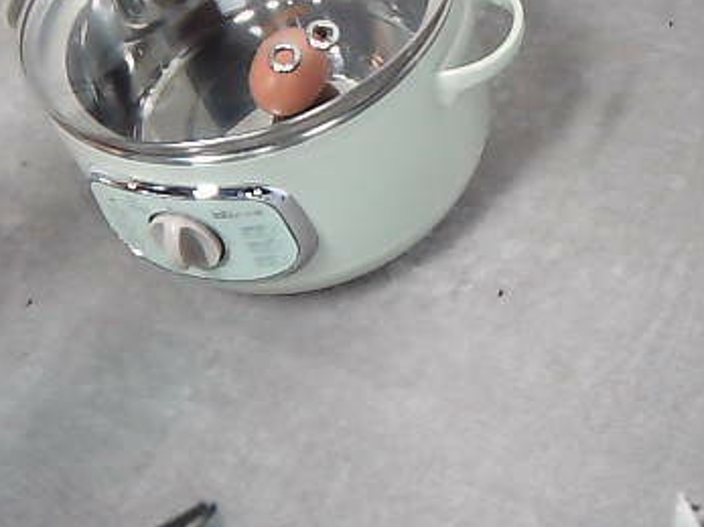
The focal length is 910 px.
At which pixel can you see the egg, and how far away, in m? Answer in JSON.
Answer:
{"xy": [283, 76], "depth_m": 0.545}

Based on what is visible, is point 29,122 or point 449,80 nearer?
point 449,80

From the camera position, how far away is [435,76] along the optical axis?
1.538 ft

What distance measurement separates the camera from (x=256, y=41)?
58.7cm

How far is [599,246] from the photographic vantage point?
0.53m

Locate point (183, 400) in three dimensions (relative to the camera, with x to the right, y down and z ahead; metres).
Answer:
(-0.096, 0.079, 0.536)

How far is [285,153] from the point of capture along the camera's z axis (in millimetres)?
445

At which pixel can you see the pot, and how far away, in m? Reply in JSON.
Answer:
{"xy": [388, 171], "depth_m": 0.478}

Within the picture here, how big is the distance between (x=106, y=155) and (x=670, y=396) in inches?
12.16

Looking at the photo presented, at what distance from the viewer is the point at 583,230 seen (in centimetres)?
53.5

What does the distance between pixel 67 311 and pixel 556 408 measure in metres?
0.31

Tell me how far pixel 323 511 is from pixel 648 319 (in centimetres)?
20.6

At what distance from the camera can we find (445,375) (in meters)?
0.50

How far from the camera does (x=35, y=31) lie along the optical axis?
0.53 m

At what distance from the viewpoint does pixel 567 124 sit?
0.58m

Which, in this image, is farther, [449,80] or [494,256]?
[494,256]

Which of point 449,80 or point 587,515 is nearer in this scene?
point 587,515

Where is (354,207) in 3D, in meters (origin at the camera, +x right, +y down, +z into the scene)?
(0.001, -0.029, 0.482)

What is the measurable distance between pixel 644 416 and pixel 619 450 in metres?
0.02
